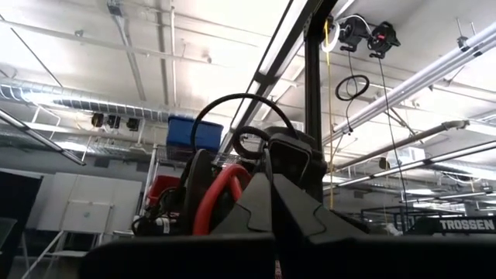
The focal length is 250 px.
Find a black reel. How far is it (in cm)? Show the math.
Location: (383, 39)
Edges: (373, 30), (388, 50)
Size in pixels = sqrt((388 - 373)**2 + (50 - 30)**2) = 25 px
Actual size ~ 25.3 cm
Distance = focal length * actual size / size in pixels = 250 * 25.3 / 25 = 253.0 cm
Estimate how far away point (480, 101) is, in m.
3.342
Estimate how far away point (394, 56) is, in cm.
278.9
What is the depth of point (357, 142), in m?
4.545
